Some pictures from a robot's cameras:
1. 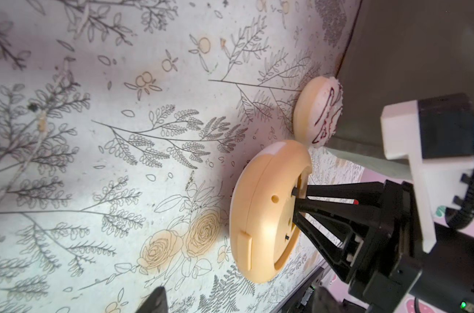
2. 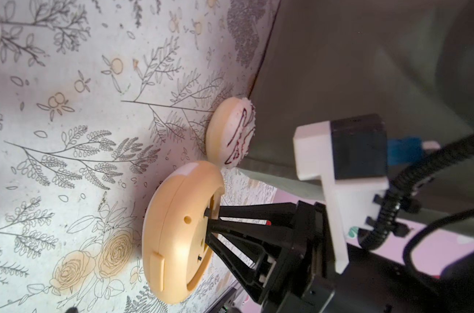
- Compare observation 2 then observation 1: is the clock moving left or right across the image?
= right
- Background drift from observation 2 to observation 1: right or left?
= right
